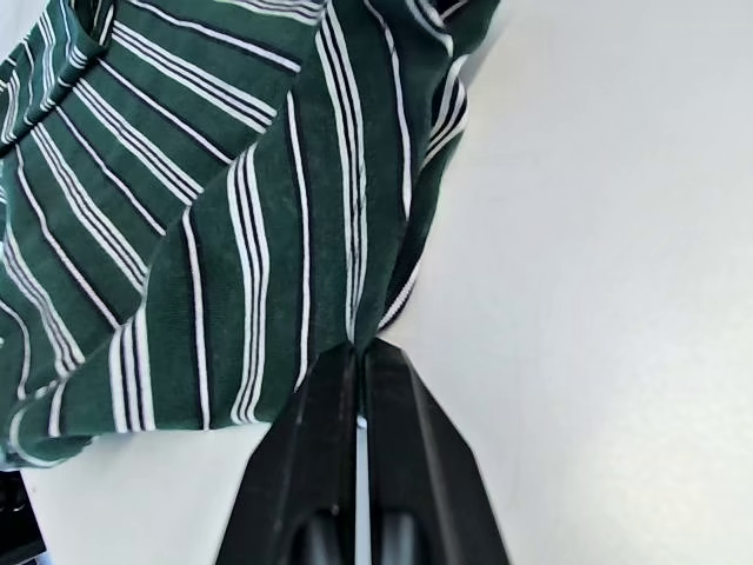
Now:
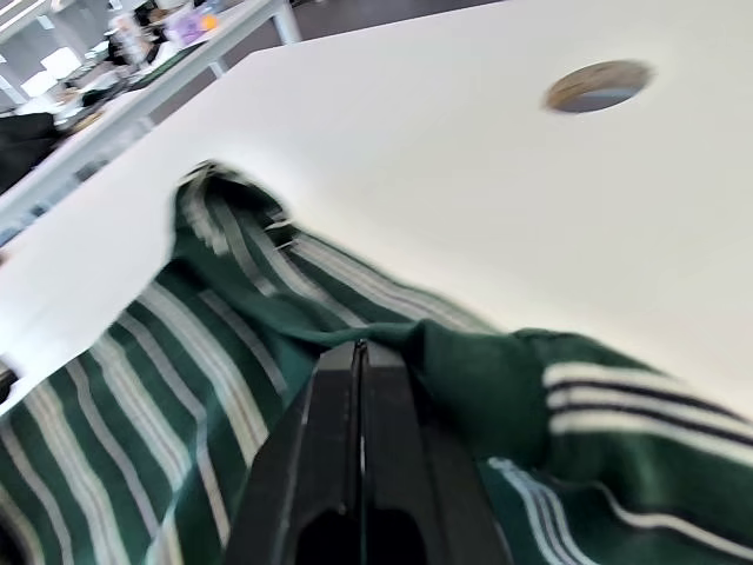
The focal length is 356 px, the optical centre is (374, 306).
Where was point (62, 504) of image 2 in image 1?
out of view
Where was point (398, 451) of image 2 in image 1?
on the gripper
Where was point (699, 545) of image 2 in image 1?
on the gripper
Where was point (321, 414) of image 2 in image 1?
on the gripper
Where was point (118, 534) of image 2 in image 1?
out of view
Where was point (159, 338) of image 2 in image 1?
out of view
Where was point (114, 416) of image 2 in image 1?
out of view
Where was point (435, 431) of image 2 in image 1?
on the gripper
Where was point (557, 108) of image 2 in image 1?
out of view
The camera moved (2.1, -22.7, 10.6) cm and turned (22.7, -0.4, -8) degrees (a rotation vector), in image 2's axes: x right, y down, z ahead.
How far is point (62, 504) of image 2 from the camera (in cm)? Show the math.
Same point in image 1: out of view, so can't triangulate
Depth ≈ 16.6 cm
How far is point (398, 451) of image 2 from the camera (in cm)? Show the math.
Same point in image 1: it moves with the camera, so can't triangulate
Depth ≈ 5.9 cm
